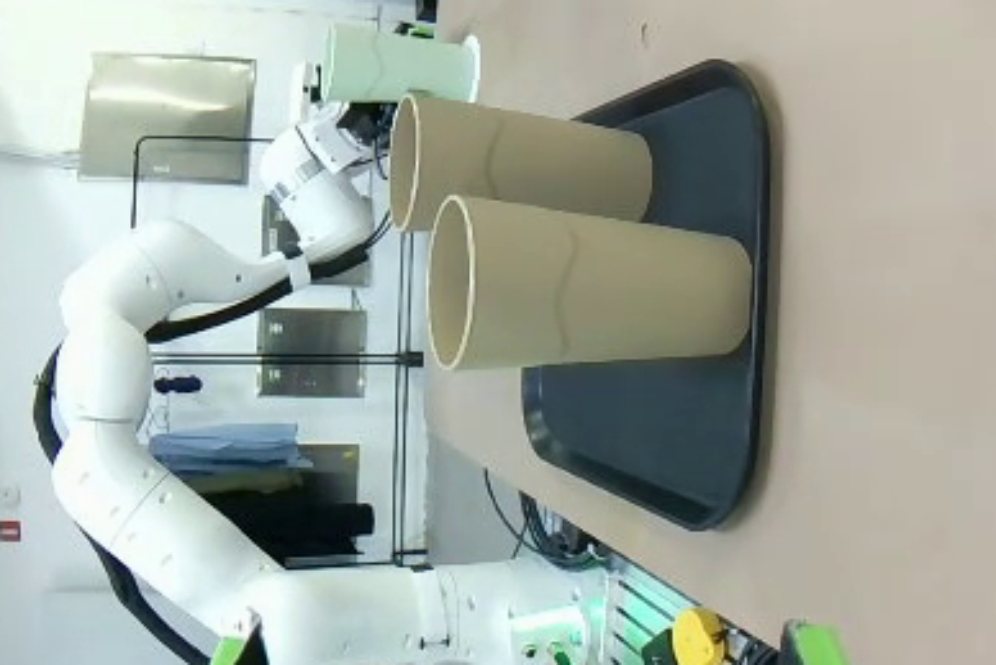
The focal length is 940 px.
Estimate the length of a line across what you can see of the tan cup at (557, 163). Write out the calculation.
True size ≈ 16.8 cm
Edge pixels: (391, 163), (650, 163)
Size in pixels = 650 − 391 = 259 px
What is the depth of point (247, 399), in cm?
424.8
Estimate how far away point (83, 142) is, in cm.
400.6
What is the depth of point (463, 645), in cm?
98.8
